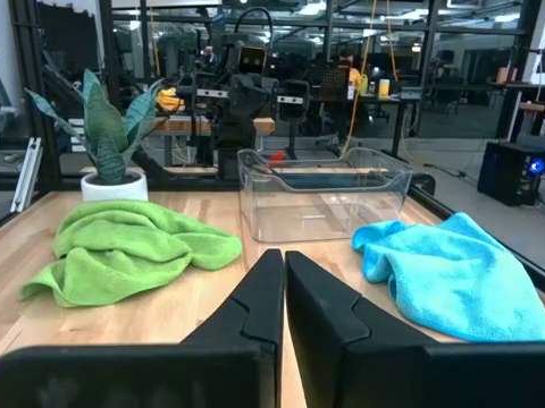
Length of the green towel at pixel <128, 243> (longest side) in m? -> about 0.226 meters
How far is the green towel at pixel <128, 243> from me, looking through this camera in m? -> about 0.437 meters
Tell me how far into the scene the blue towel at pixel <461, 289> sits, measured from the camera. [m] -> about 0.405 meters
